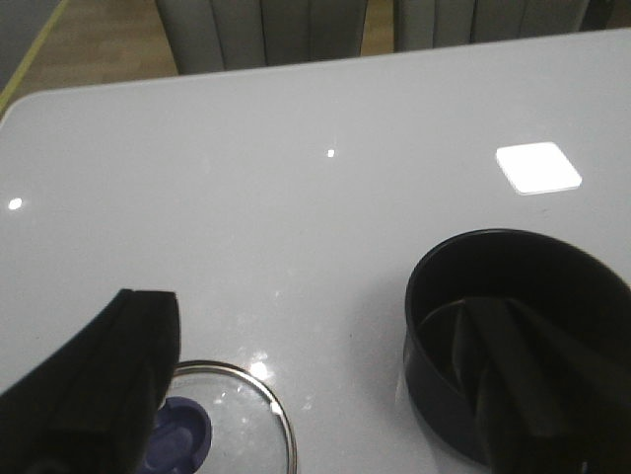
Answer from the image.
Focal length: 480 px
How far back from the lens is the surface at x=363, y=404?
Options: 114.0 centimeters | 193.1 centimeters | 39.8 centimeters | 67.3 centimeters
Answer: 39.8 centimeters
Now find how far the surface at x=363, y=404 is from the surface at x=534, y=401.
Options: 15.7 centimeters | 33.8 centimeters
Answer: 33.8 centimeters
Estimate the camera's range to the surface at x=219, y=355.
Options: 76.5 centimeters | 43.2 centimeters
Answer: 43.2 centimeters
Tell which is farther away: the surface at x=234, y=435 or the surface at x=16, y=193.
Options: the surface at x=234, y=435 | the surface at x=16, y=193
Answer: the surface at x=16, y=193
